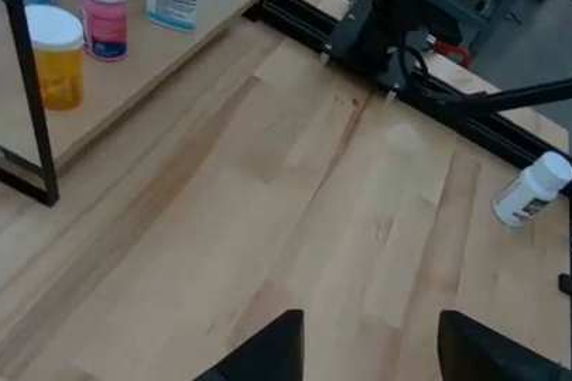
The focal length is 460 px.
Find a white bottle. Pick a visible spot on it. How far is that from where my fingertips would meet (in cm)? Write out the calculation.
Where the fingertips would meet: pixel (377, 335), depth ~ 11.0 cm
White bottle: pixel (547, 175), depth ~ 53.0 cm
Forward = object depth - fingertip depth = 53.0 - 11.0 = 42.0 cm
Right of the fingertips ~ 23.7 cm
Down from the fingertips ~ -11.2 cm
Distance = sqrt(forward**2 + right**2 + down**2) = sqrt(42.0**2 + 23.7**2 + (-11.2)**2) = 49.5 cm
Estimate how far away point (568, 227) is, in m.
0.64
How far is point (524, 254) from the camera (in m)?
0.57
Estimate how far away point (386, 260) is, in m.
0.48
